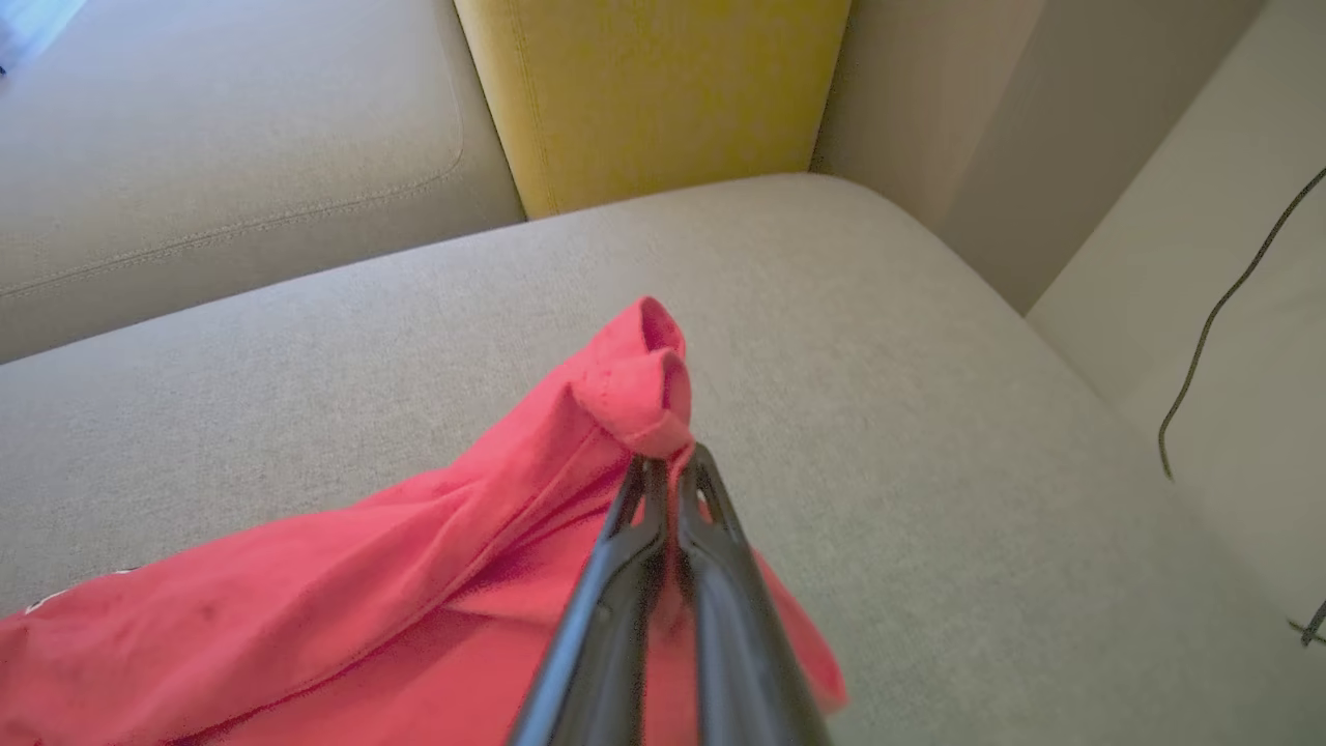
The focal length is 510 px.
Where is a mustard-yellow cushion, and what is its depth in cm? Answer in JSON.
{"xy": [656, 94], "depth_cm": 41.3}
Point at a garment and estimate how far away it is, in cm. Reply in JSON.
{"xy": [347, 625], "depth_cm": 16.1}
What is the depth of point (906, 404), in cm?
25.2
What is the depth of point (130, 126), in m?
0.457
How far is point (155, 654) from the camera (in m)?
0.163
